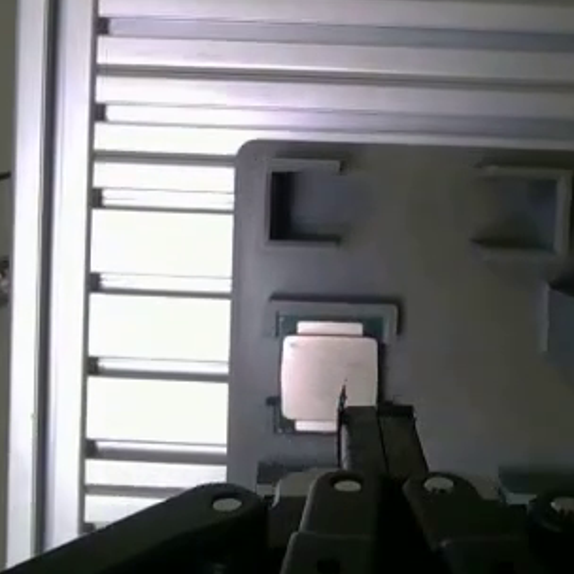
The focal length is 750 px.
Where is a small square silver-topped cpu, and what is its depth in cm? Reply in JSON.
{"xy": [327, 361], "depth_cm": 32.6}
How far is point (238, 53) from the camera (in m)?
0.343
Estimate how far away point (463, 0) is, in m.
0.341
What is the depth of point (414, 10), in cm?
34.1
